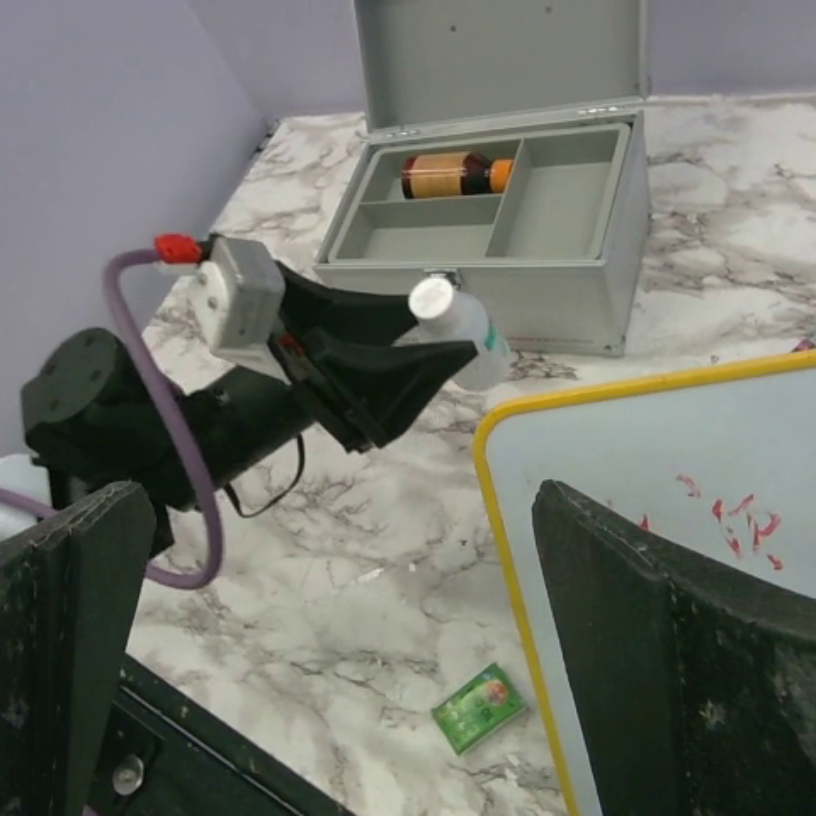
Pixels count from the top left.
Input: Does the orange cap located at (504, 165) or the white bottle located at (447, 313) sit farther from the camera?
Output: That would be the orange cap.
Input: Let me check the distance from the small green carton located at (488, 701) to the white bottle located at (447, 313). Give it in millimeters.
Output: About 262 mm.
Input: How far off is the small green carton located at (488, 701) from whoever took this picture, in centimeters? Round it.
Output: Roughly 45 cm from the viewpoint.
